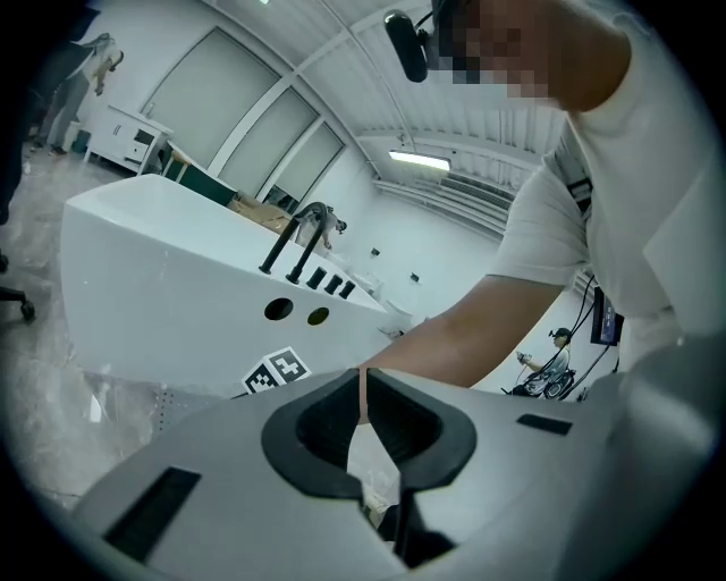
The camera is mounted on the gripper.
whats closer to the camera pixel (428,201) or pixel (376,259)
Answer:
pixel (428,201)
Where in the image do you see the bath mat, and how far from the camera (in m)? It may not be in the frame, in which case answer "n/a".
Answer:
n/a
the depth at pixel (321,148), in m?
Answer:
2.88
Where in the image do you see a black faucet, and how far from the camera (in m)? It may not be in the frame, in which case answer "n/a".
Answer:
(279,246), 0.48 metres
